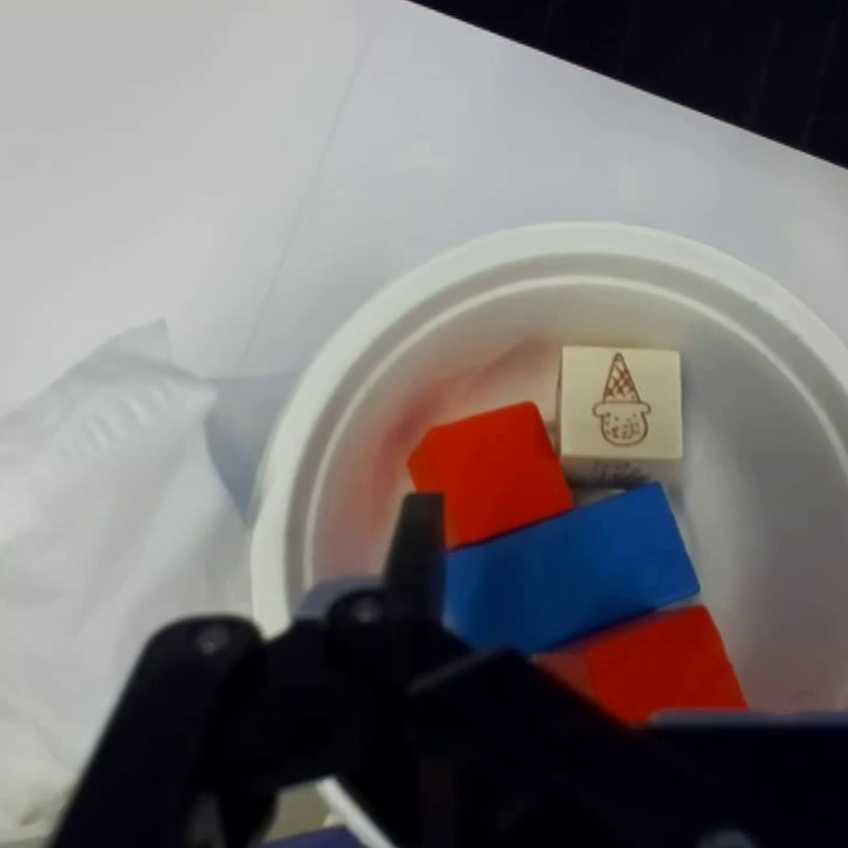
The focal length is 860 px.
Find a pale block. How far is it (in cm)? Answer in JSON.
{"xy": [623, 413], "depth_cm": 22.2}
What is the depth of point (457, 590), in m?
0.208
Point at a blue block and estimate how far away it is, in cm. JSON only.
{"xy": [576, 570], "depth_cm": 21.1}
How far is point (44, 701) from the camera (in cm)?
18.9
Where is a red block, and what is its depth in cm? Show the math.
Position in the image: (494, 471)
Edge pixels: (467, 418), (507, 532)
Span in pixels = √((507 - 467)² + (532 - 418)²) = 121 px
Physical span ≈ 3.1 cm
Distance = focal length × physical span / span in pixels = 860 × 3.1 / 121 = 22.0 cm
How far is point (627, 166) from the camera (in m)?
0.280
